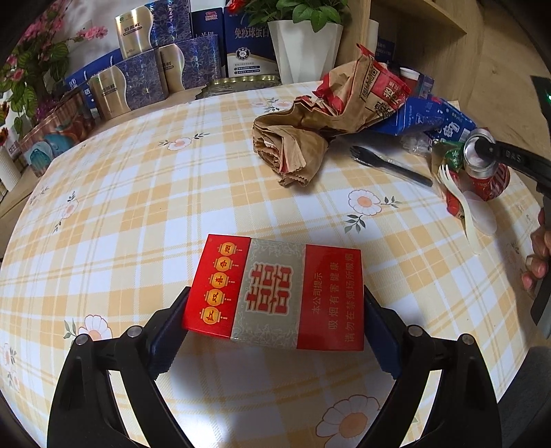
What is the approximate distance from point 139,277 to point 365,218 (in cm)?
17.5

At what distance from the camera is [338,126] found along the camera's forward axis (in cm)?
14.5

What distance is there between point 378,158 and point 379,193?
2.27 inches

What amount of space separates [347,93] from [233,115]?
0.200 meters

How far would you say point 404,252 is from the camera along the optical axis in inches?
5.44

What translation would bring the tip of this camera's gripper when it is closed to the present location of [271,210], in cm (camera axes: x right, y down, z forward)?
(-0.2, -4.9, 3.0)

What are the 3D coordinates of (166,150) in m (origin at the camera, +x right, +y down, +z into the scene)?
(-0.130, -0.096, 0.221)

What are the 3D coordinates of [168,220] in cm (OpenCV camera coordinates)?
(-8.5, -0.7, 15.6)

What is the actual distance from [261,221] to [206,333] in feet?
0.297

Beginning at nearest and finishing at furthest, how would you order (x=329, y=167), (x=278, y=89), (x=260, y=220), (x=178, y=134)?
(x=260, y=220) → (x=329, y=167) → (x=178, y=134) → (x=278, y=89)

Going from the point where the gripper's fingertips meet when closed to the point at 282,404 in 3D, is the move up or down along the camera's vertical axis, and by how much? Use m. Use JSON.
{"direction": "down", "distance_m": 0.057}

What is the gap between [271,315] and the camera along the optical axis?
0.090 meters

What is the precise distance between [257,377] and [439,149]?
0.962ft

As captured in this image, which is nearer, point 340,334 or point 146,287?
point 340,334

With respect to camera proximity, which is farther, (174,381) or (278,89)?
(278,89)

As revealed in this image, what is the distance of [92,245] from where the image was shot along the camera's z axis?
139 mm

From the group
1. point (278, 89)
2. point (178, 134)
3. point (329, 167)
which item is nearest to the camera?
point (329, 167)

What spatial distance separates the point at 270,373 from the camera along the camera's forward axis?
9.4 cm

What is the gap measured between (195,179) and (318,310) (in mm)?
157

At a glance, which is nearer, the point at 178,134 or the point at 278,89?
the point at 178,134

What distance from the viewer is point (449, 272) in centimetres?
12.5

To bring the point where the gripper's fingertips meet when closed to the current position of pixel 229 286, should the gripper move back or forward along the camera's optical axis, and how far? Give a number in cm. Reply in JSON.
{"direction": "back", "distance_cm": 3.2}

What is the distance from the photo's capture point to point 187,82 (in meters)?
0.477

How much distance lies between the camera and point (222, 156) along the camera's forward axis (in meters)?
0.205

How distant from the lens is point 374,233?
14.8 cm

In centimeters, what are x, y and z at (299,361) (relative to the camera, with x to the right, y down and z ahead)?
(1.4, 7.1, 9.8)

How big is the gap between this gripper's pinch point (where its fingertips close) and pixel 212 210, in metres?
0.076
